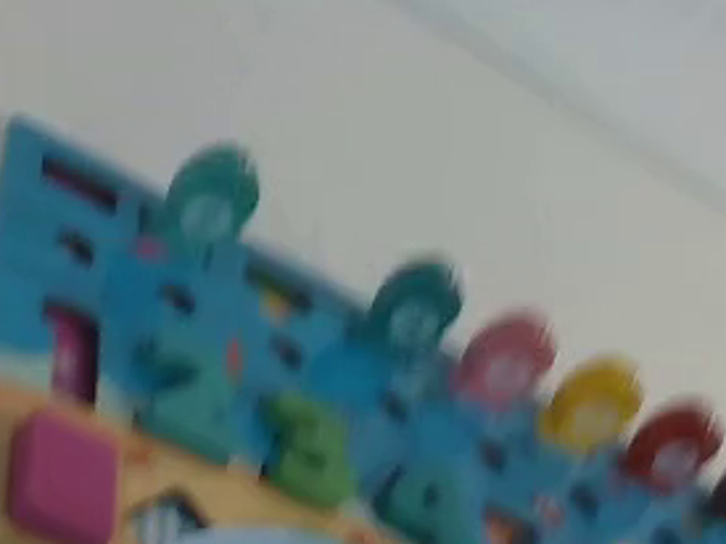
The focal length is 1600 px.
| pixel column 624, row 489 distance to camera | 546 millimeters |
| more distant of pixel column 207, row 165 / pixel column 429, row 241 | pixel column 429, row 241 |
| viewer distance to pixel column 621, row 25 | 828 millimeters |
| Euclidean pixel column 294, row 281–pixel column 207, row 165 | 56 millimeters |
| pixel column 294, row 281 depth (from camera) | 509 millimeters |
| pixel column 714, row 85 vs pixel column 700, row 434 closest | pixel column 700, row 434 |
